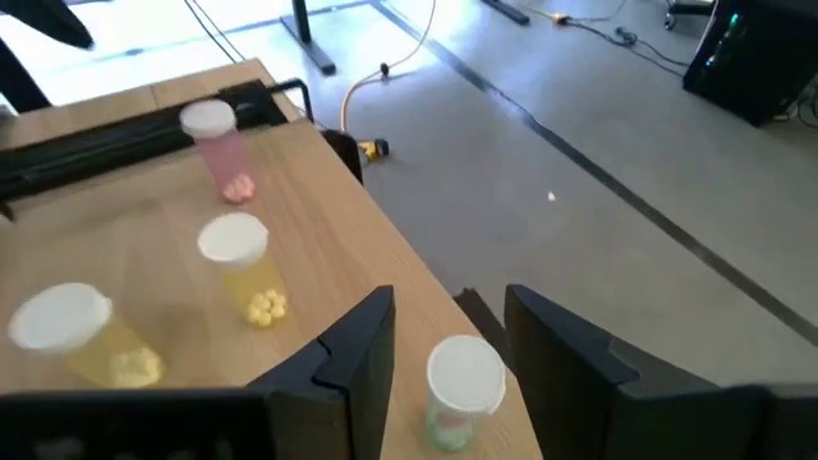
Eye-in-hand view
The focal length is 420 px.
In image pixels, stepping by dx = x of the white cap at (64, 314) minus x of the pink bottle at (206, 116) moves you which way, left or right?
Left.

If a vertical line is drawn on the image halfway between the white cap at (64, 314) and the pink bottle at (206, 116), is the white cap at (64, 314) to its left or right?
Left.

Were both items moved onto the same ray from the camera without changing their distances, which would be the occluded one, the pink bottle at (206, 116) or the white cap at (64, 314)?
The pink bottle.

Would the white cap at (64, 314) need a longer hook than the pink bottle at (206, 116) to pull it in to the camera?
No.

